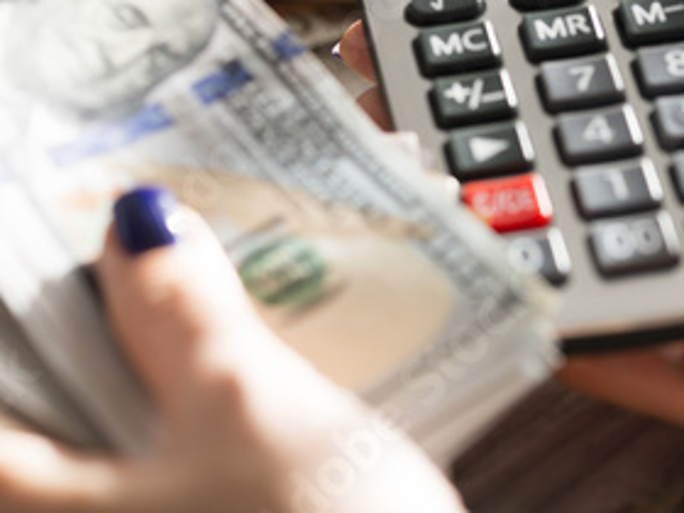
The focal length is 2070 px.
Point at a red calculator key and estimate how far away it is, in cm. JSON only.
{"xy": [509, 201], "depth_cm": 36.6}
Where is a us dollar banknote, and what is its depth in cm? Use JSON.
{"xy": [140, 76], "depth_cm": 37.7}
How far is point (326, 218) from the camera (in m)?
0.355
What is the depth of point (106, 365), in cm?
33.5
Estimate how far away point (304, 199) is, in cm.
35.9
